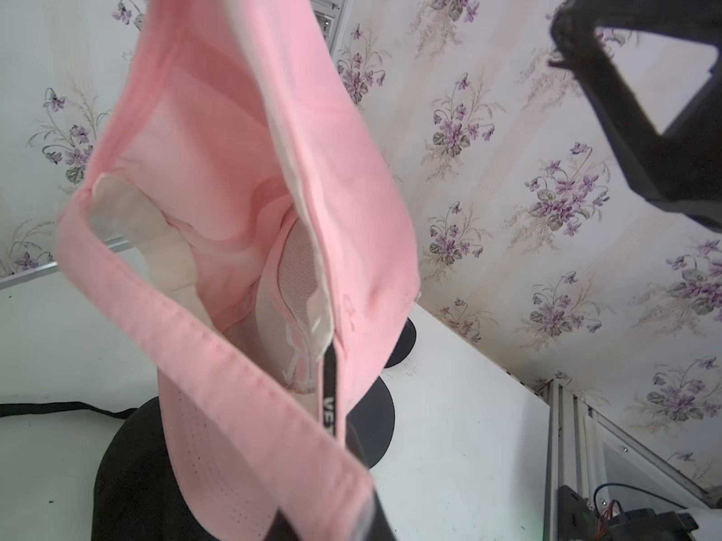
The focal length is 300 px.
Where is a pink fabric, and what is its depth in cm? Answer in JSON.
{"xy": [307, 478], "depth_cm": 6.6}
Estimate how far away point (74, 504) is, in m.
0.276
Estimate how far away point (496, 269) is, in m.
0.626
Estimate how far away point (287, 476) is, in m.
0.067
